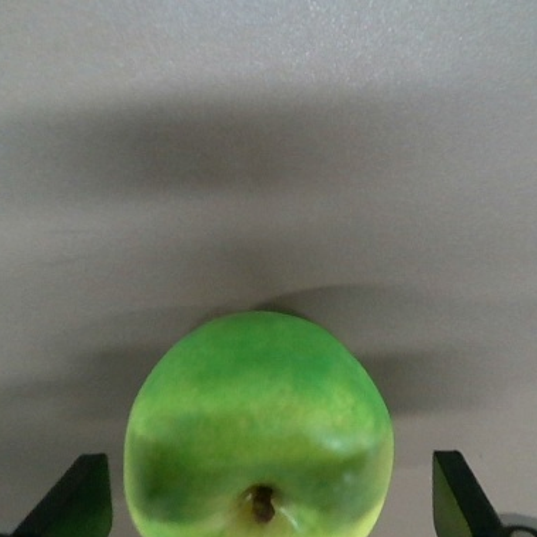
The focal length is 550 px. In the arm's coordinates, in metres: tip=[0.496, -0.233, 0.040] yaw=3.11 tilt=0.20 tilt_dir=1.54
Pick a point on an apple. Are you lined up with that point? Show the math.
Apple: at (258, 448)
Where the gripper would land: (271, 462)
Offset right in the image ≈ -0.002 m
Offset up in the image ≈ 0.017 m
Image right, in the arm's axes = (cos(yaw), sin(yaw)) = (cos(3.11), sin(3.11)) = (-1.000, 0.032)
Image up, in the arm's axes = (-sin(yaw), cos(yaw)) = (-0.032, -1.000)
Move = offset right · image right + offset up · image up = -0.002 · (-1.000, 0.032) + 0.017 · (-0.032, -1.000) = (0.001, -0.017) m
Target = tip + move = (0.496, -0.233) + (0.001, -0.017) = (0.497, -0.250) m
Length of the move = √(0.001² + (-0.017)²) = 0.017 m
Lined up (within 0.02 m)? 0.017 < 0.02, so yes
